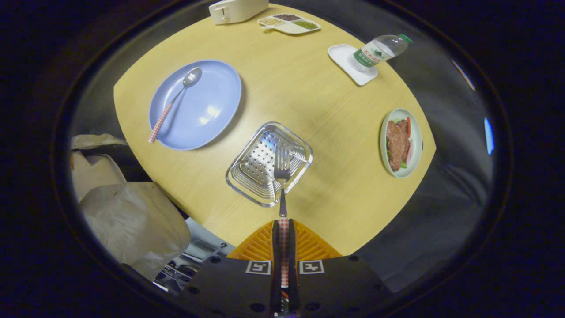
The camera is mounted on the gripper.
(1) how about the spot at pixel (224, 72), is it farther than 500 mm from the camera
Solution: No.
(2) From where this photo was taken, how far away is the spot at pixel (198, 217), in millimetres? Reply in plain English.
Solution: From the lens, the spot at pixel (198, 217) is about 276 mm away.
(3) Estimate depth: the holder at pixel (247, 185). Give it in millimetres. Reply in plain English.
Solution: The distance from the camera to the holder at pixel (247, 185) is 258 mm.
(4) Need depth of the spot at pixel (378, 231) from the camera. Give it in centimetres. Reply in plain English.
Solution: Along the camera's viewing axis, the spot at pixel (378, 231) is 36.8 cm out.
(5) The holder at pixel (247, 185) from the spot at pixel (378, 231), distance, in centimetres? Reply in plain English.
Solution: A straight line from the holder at pixel (247, 185) to the spot at pixel (378, 231) would be 45.9 cm long.
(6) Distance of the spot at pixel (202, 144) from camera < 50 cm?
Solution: Yes.
